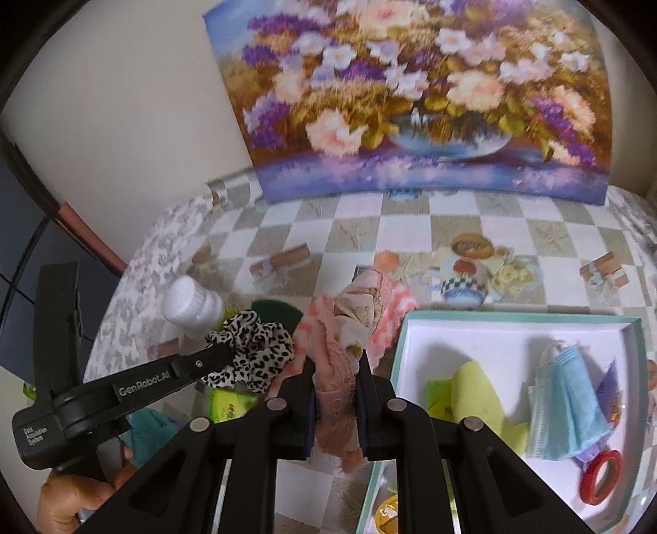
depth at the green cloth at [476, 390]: 15.5 cm.
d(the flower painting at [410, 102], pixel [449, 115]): 5.3 cm.
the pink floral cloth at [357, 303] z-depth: 12.1 cm.
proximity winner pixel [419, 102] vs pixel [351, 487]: Pixel [351, 487].
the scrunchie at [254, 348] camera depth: 19.6 cm.
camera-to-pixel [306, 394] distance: 8.7 cm.
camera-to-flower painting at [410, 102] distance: 24.4 cm.
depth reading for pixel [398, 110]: 25.6 cm.
